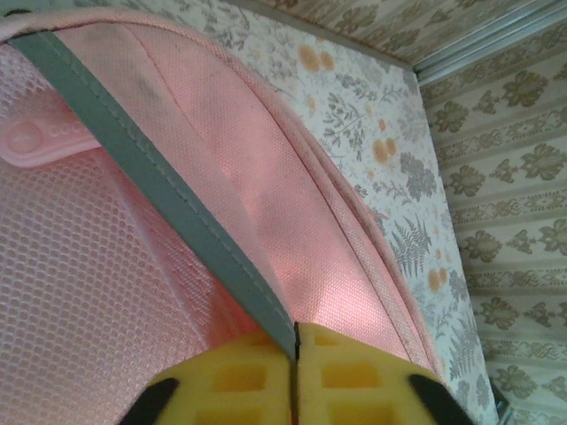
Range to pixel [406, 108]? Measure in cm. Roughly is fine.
64cm.

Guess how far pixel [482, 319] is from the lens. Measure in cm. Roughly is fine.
73cm.

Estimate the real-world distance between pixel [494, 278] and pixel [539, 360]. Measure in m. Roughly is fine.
0.17m.

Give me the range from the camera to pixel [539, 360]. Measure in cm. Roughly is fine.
66cm.

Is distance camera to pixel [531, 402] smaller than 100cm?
Yes.

